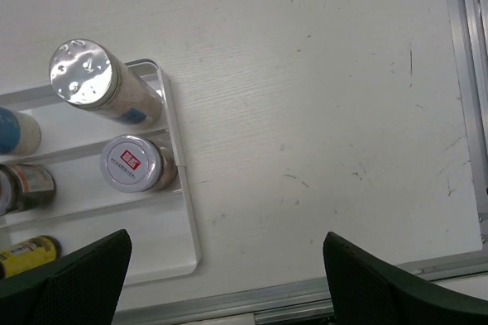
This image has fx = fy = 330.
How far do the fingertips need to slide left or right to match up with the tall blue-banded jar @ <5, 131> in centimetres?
Estimate: 26.5cm to the left.
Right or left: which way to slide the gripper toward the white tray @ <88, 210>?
Left, as far as I can tell.
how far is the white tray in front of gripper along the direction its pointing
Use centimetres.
Roughly 18.6cm.
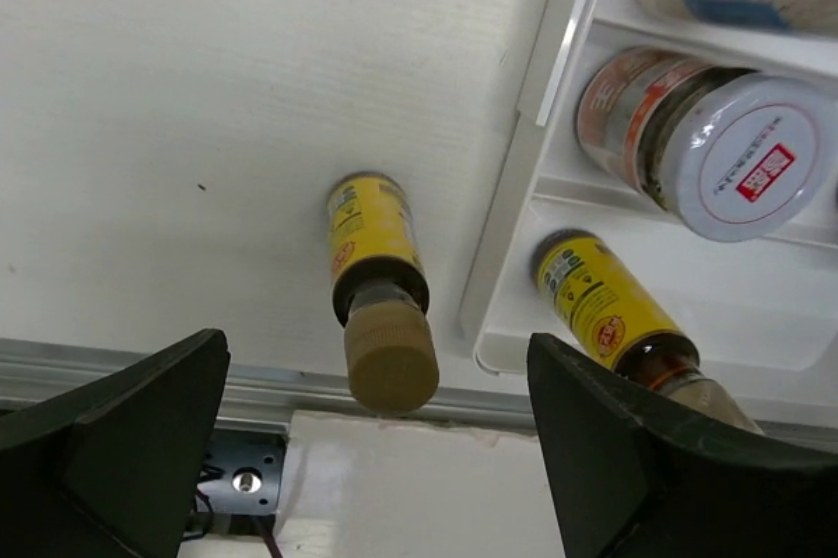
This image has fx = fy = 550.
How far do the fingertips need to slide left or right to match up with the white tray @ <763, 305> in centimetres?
Estimate: 24.3cm to the right.
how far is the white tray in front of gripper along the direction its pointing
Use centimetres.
Roughly 13.1cm.
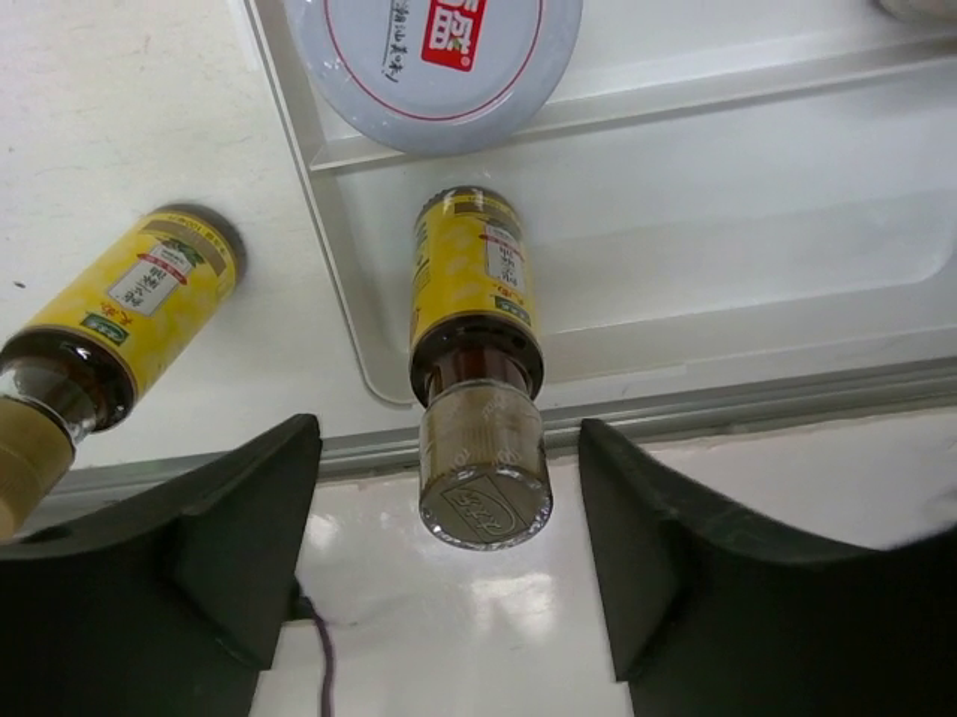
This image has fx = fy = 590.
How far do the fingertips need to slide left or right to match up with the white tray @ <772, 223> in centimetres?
Estimate: 13.4cm to the right.
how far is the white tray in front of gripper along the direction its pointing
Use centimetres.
Roughly 12.3cm.
